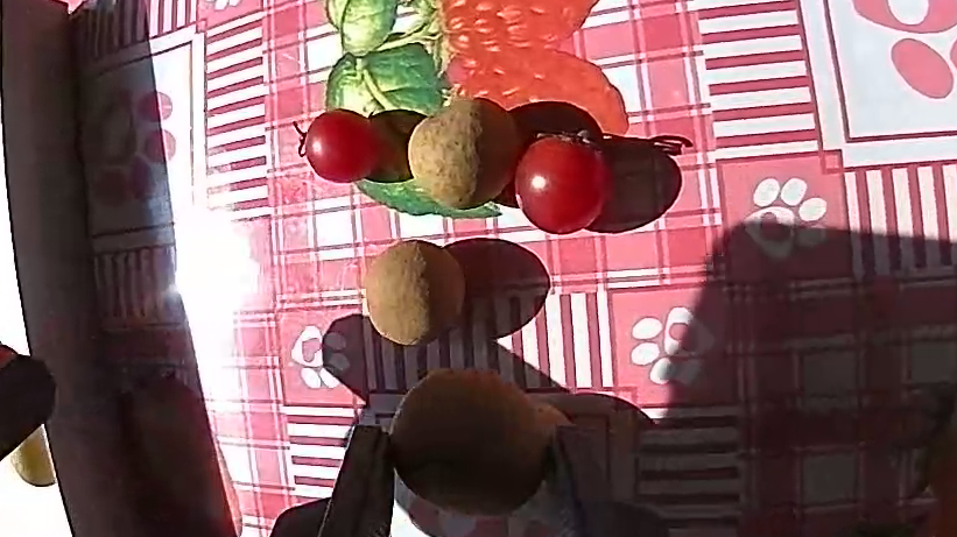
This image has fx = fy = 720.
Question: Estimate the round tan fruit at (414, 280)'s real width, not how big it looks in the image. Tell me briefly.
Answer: roughly 2.4 cm

